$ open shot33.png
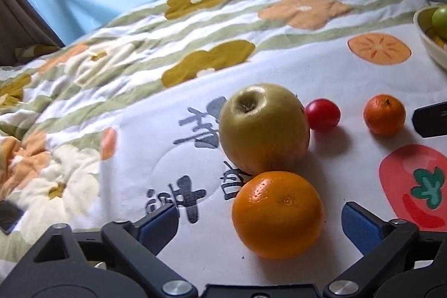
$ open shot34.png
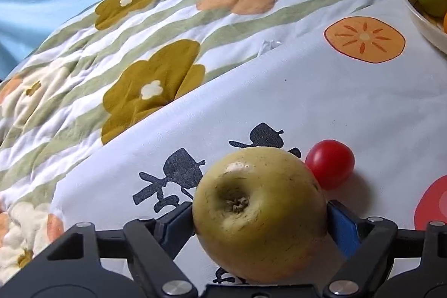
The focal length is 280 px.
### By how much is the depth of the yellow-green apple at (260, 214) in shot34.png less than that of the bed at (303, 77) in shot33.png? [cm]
19.7 cm

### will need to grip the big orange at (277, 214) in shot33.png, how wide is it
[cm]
Around 5.7 cm

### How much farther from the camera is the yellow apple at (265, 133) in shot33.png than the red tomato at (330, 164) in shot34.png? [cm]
2.8 cm

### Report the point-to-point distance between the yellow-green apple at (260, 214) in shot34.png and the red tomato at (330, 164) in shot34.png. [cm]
Around 7.1 cm

